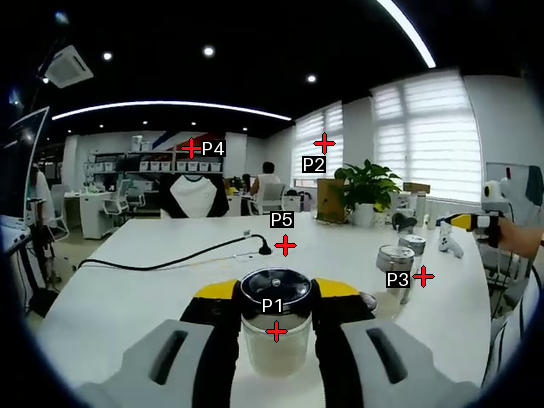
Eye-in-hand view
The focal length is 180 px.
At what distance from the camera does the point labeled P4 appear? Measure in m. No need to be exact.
~4.5 meters
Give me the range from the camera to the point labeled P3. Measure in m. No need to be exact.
~0.3 meters
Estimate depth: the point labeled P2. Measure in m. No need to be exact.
~3.4 meters
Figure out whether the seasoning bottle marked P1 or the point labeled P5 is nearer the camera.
The seasoning bottle marked P1
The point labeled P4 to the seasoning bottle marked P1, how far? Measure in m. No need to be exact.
~5.3 meters
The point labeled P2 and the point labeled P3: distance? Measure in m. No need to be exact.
~3.5 meters
